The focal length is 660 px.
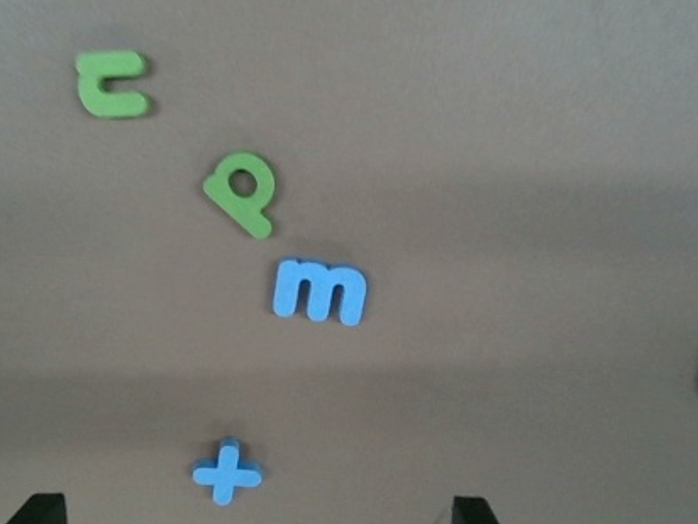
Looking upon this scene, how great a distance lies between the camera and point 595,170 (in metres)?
0.28

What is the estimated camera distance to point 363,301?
0.905ft

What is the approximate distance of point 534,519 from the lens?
1.024 ft

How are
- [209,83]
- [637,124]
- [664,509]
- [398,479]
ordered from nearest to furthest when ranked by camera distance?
[209,83], [637,124], [398,479], [664,509]

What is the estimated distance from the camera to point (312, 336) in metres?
0.28

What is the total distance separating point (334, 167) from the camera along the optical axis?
0.860 feet

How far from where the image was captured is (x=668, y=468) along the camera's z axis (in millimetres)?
314

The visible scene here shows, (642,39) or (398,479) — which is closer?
(642,39)

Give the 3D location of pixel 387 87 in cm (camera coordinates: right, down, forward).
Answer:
(1.4, -6.7, 25.7)

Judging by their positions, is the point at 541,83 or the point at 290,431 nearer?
the point at 541,83

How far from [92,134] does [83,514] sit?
169 mm

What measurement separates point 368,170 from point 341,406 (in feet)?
0.34

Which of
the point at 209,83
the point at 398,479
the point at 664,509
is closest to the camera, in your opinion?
the point at 209,83

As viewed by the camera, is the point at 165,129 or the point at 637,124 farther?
the point at 637,124

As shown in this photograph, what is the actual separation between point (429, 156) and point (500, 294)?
0.07 m

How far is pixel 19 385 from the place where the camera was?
267mm

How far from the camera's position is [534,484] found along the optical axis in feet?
1.01

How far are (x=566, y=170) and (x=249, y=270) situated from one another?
135mm

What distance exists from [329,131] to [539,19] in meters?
0.09

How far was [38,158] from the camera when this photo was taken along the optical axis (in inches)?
9.74

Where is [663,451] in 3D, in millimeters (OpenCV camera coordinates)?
(145, 88, 311)

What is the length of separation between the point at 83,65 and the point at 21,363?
125 mm

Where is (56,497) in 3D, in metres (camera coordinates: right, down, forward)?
(-0.066, 0.053, 0.142)
